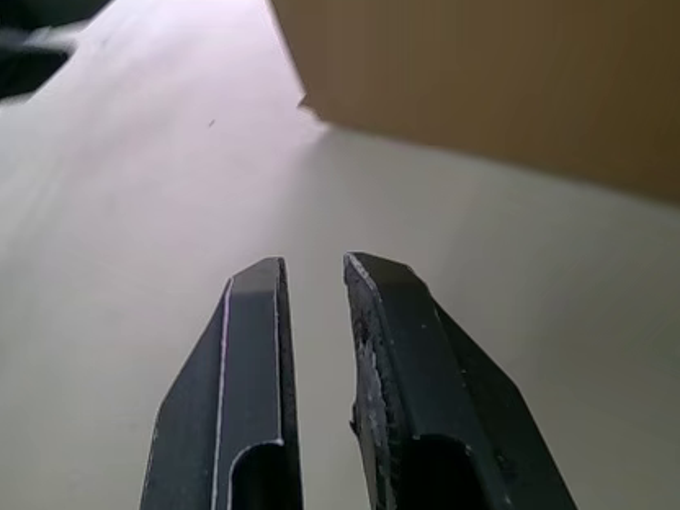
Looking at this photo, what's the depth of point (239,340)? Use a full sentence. Point (239,340) is at a depth of 2.9 inches.
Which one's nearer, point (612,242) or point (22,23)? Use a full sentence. Between point (612,242) and point (22,23), the one closer to the camera is point (612,242).
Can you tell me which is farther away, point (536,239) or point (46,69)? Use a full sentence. Measured from the camera, the farther of point (536,239) and point (46,69) is point (46,69).
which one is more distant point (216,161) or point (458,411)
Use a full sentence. Seen from the camera, of point (216,161) and point (458,411) the further one is point (216,161).
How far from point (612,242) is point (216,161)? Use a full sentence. The estimated distance from point (612,242) to point (216,161) is 6.7 inches.
